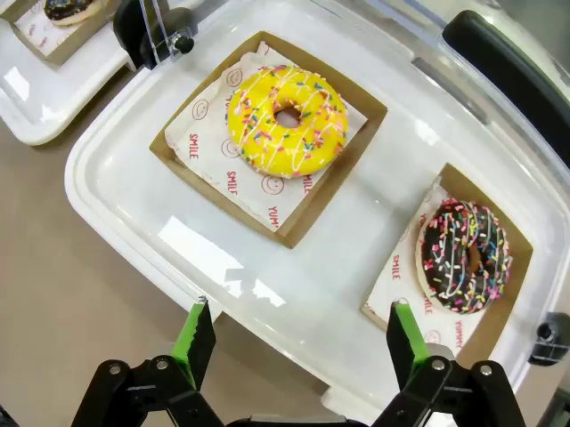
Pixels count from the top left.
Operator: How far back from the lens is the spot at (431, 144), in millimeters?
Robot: About 279 millimeters.
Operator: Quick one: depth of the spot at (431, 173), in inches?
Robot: About 10.8 inches.
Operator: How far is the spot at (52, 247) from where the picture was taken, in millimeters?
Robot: About 231 millimeters.
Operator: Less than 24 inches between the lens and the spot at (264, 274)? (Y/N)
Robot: Y.
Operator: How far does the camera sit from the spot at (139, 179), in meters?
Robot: About 0.242 meters.
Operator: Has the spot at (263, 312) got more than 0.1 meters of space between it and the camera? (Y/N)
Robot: Y.
